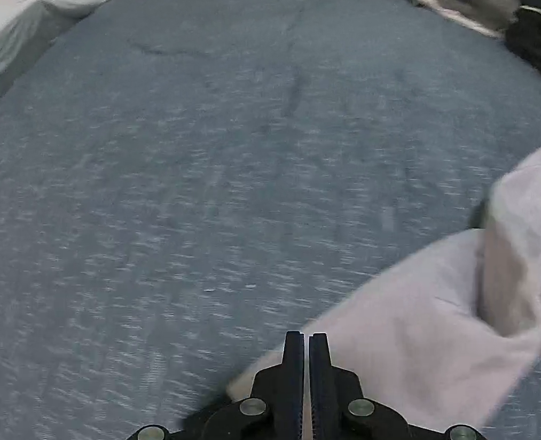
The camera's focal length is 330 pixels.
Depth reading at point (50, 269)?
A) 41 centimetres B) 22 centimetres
B

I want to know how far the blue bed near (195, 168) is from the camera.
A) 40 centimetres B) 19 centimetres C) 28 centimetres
C

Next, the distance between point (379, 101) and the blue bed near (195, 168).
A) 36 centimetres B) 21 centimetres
B

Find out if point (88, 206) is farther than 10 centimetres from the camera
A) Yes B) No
A

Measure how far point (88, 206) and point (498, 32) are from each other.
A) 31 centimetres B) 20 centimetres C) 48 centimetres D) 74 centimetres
D

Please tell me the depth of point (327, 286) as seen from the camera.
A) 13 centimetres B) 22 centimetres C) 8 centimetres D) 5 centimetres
B

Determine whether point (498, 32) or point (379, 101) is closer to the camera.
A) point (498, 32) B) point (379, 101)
B

